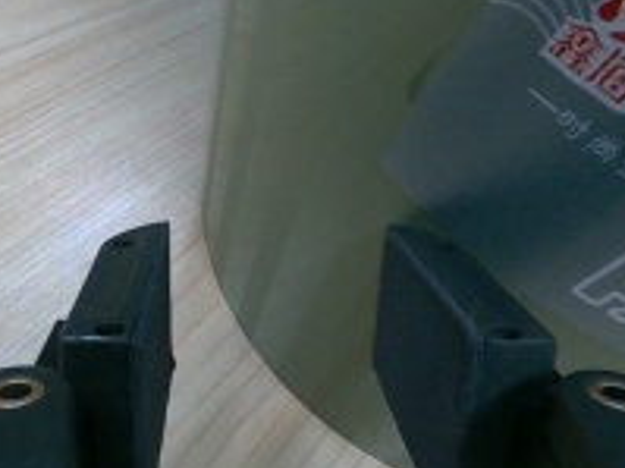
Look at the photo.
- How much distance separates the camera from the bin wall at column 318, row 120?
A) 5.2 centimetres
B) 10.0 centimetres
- B) 10.0 centimetres
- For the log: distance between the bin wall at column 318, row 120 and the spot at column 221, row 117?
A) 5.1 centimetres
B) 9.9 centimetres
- A) 5.1 centimetres
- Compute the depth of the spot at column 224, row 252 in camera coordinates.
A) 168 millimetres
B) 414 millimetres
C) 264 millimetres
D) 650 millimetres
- A) 168 millimetres
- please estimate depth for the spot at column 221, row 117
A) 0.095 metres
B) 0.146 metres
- B) 0.146 metres
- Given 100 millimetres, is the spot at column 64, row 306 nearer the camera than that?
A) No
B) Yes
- A) No
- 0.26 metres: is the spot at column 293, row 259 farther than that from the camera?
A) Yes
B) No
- B) No
